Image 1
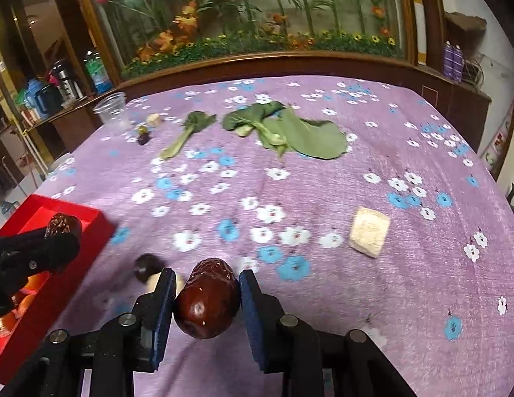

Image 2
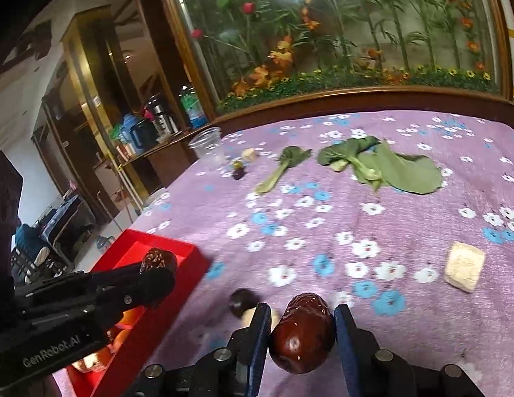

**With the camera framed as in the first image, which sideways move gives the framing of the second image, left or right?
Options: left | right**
left

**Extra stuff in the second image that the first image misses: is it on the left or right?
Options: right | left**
left

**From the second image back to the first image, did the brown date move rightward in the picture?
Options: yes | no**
no

